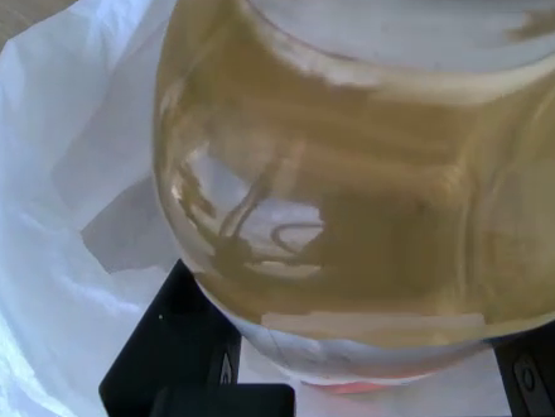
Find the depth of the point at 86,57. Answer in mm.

Looks like 200 millimetres.

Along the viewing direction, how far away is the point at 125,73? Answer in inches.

Depth: 8.1 inches.

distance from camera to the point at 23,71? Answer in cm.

Somewhere near 18.9 centimetres.

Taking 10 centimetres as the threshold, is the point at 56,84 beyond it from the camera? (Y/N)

Y

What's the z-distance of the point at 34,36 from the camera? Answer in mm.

Approximately 194 millimetres.

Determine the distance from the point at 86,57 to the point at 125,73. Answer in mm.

Roughly 18 millimetres in a straight line.

